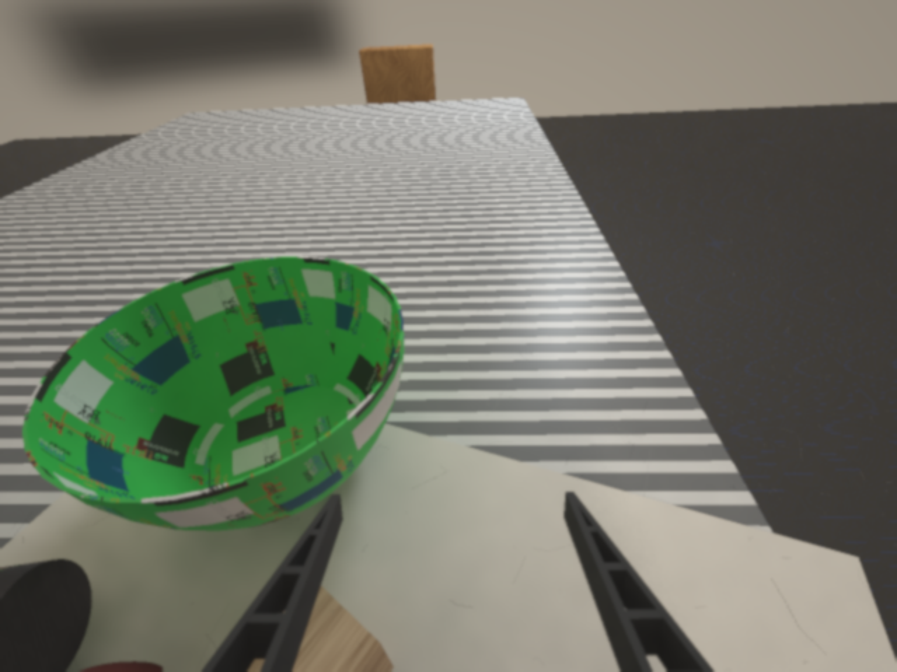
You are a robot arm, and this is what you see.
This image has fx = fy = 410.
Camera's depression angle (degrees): 40
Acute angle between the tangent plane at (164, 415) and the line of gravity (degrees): 27
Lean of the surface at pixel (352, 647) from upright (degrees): 90
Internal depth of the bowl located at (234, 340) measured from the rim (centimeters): 9
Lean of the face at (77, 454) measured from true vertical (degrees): 15
